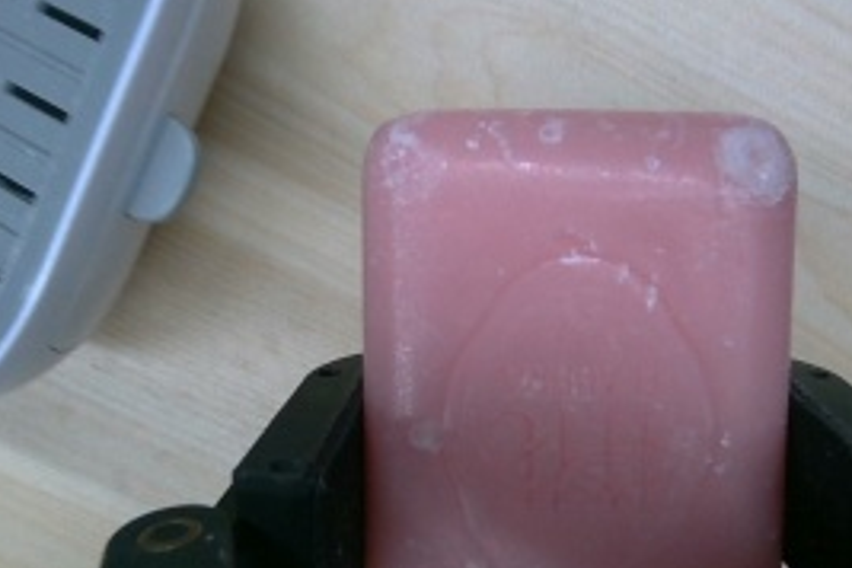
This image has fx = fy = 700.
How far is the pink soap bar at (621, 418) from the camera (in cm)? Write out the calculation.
True span ≈ 4.8 cm
Opposite edges: (368, 418), (783, 418)
Apparent span = 783 − 368 = 415 px
Distance from the camera = focal length × true span ÷ apparent span = 700 × 4.8 ÷ 415 = 8.1 cm
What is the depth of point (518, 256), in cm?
7.7
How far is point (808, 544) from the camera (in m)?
0.082
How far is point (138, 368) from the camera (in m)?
0.177
